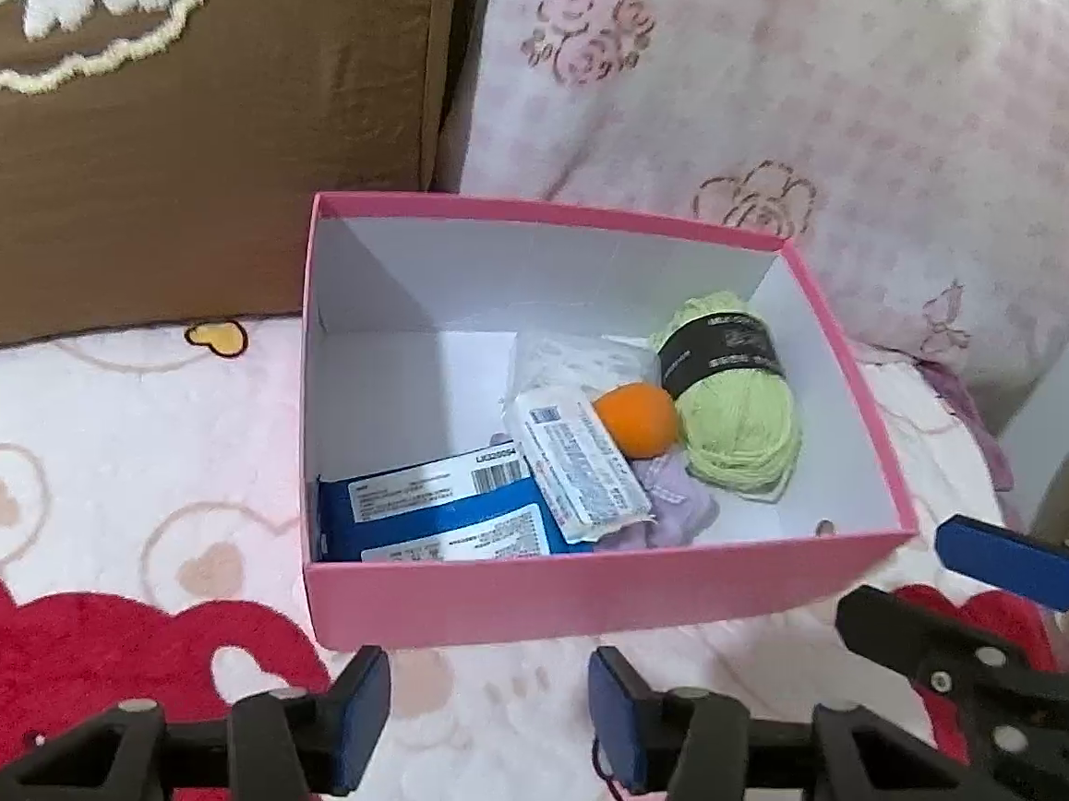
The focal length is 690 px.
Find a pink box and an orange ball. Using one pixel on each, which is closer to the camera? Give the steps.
Pink box: at (421, 287), depth ≈ 39.6 cm
Orange ball: at (637, 412), depth ≈ 35.5 cm
Comparison: 35.5 < 39.6
Answer: orange ball
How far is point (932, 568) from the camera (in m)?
0.412
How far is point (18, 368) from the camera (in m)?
0.362
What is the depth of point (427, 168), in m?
0.376
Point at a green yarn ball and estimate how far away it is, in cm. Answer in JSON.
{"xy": [739, 416], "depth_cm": 36.3}
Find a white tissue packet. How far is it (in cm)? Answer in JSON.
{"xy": [585, 479], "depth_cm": 32.2}
